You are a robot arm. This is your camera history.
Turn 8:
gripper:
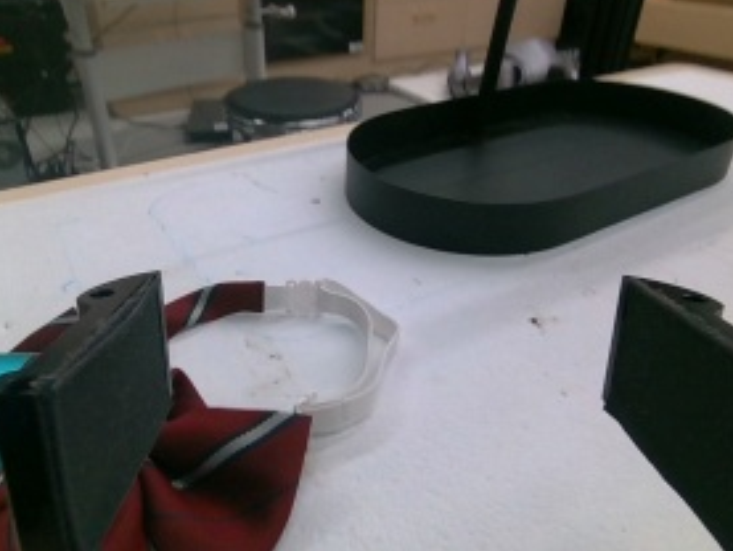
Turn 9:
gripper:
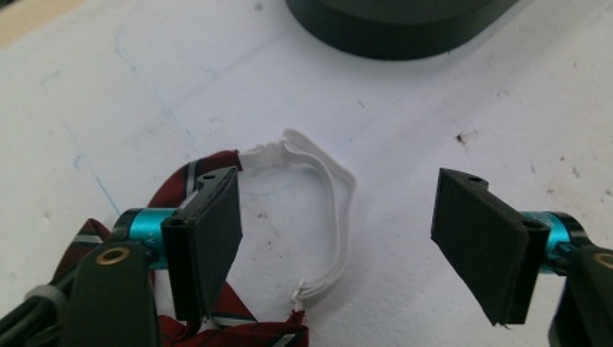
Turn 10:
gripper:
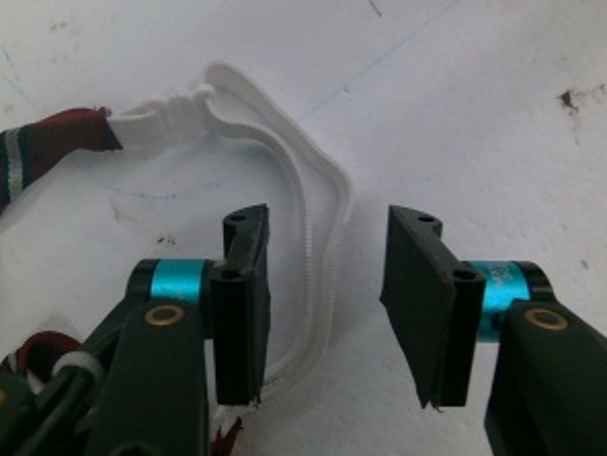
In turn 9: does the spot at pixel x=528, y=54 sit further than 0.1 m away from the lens yes
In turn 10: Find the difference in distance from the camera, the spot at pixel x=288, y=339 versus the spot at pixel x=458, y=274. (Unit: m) 0.046
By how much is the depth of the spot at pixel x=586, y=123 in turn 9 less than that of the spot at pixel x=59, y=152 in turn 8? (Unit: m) 1.829
